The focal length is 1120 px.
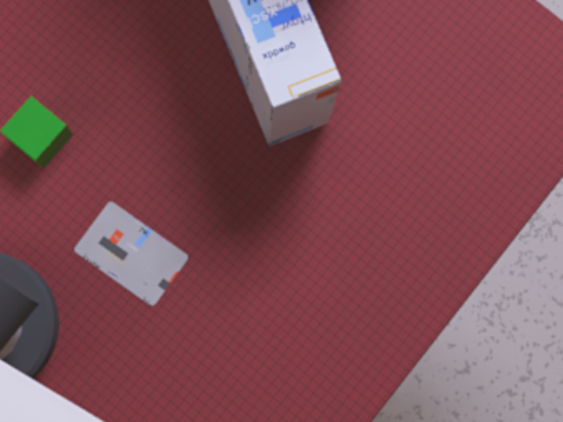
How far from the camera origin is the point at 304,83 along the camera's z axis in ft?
2.79

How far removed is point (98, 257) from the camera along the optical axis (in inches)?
38.55

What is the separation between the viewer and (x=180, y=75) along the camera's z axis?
1.00 m

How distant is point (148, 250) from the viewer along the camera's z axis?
981 millimetres

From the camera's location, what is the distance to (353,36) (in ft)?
3.33
